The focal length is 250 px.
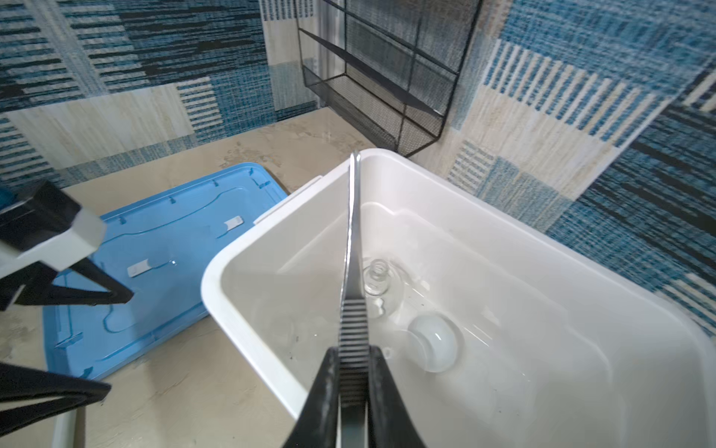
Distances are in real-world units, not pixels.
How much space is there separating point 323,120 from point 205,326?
52.0cm

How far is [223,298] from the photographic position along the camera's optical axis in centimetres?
17.8

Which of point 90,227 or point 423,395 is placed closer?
point 90,227

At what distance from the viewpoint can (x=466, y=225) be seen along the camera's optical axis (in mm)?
286

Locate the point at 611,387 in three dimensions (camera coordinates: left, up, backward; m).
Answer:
(-0.224, -0.136, -0.219)

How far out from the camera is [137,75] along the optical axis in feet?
1.59

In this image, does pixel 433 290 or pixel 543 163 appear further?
pixel 543 163

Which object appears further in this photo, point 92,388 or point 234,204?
point 234,204

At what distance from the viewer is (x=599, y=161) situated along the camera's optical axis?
13.48 inches

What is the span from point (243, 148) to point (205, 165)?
8.7cm

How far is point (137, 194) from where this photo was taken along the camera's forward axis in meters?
0.46

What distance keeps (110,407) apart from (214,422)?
113mm

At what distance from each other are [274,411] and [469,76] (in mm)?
538

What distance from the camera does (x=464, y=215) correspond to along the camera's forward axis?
0.28m

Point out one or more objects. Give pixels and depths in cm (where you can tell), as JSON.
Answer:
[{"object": "clear glass flask", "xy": [377, 284]}, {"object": "small white bowl", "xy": [433, 344], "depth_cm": 33.2}, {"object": "metal tweezers", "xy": [351, 239]}, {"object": "open white bin", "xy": [248, 350], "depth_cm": 16.0}]

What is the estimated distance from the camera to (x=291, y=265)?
10.39 inches

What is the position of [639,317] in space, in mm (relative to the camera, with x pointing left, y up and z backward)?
(-238, -76, -210)

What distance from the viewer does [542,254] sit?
0.24 metres
